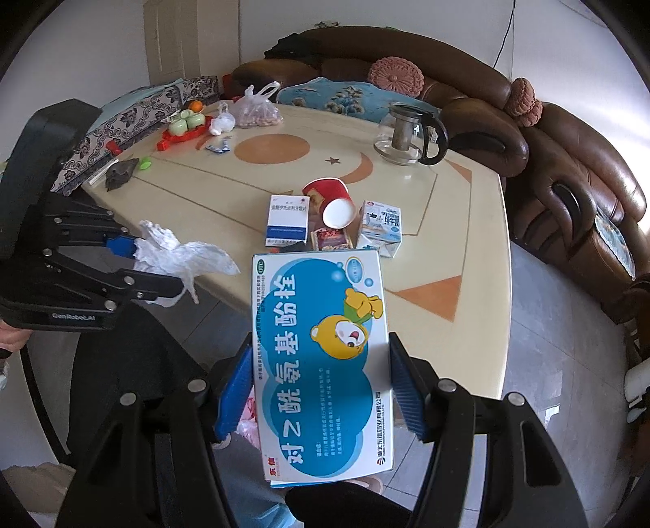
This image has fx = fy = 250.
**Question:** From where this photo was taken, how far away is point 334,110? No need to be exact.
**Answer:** Roughly 113 cm

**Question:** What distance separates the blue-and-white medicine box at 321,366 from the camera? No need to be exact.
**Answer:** Roughly 10 cm

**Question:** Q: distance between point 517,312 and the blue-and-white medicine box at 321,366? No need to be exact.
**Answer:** Roughly 118 cm

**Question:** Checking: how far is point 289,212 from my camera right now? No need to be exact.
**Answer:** Roughly 37 cm

